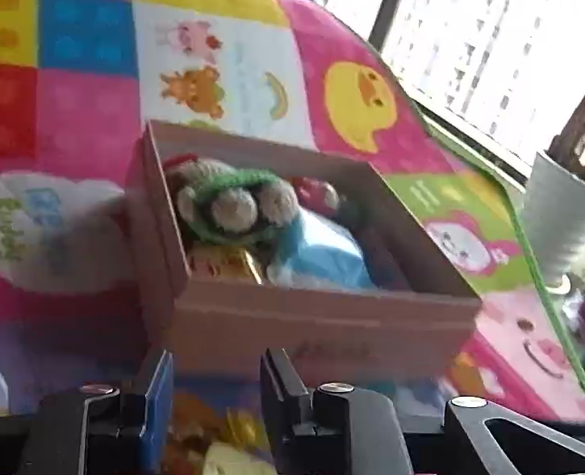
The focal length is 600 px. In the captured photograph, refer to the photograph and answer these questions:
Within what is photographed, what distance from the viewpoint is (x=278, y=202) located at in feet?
1.102

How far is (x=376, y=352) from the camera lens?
35.5 centimetres

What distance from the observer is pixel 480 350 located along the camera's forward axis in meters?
0.455

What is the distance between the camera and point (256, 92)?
0.623 m

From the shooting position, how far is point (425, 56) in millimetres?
2814

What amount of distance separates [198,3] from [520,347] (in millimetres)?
477

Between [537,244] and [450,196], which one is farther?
[537,244]

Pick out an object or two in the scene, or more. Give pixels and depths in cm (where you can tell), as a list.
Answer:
- blue packet (326, 249): 39.7 cm
- open pink box (294, 330): 32.2 cm
- green knitted doll (229, 201): 32.5 cm
- keychain (237, 435)

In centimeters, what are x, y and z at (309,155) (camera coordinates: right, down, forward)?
(1.4, -6.7, 49.2)

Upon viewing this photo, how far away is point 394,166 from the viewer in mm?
700

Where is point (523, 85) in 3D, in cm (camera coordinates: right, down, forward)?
(102.5, -64.7, 245.8)

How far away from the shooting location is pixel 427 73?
2.826 m

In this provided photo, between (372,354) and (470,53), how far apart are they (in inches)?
101.74

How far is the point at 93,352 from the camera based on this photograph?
0.311 meters

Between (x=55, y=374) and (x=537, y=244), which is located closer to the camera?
(x=55, y=374)

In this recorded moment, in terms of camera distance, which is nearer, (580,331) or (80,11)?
(80,11)

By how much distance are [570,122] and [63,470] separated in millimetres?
1865

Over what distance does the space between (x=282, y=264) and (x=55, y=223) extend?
162 millimetres
